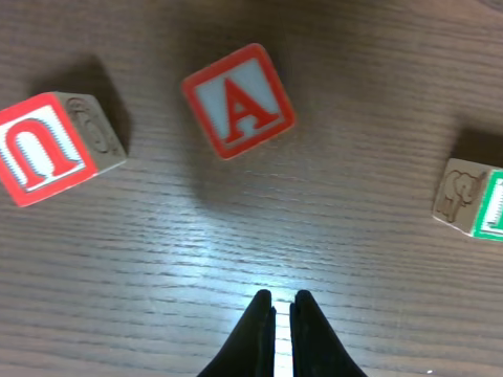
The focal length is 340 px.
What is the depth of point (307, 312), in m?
0.079
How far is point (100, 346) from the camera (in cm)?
16.2
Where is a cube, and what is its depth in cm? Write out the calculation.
Location: (493, 200)
Opposite edges: (485, 238), (501, 169)
Apparent size = sqrt((501 - 485)^2 + (238 - 169)^2) = 71 px
True size: about 2.8 cm
Distance from the camera = focal length * true size / apparent size = 340 * 2.8 / 71 = 13.4 cm
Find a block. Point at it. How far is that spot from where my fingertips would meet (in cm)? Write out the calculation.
Where the fingertips would meet: at (276, 309), depth: about 9.5 cm
Block: at (48, 142), depth: about 11.1 cm
Forward = object depth - fingertip depth = 11.1 - 9.5 = 1.6 cm
Right of the fingertips: about -7.5 cm
Down from the fingertips: about -4.9 cm
Distance = sqrt(forward^2 + right^2 + down^2) = sqrt(1.6^2 + (-7.5)^2 + (-4.9)^2) = 9.1 cm
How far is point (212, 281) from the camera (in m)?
0.160
